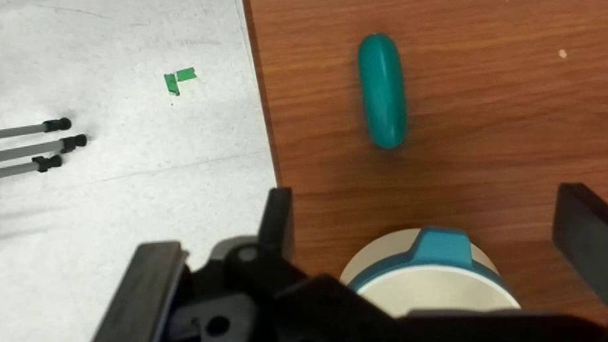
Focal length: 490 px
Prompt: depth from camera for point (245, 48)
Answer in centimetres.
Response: Approximately 103.5cm

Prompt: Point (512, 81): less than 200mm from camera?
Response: No

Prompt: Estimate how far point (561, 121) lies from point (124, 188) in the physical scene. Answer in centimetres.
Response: Approximately 105.4cm

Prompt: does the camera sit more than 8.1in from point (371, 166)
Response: Yes

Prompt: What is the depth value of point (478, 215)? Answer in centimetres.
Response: Approximately 32.8cm

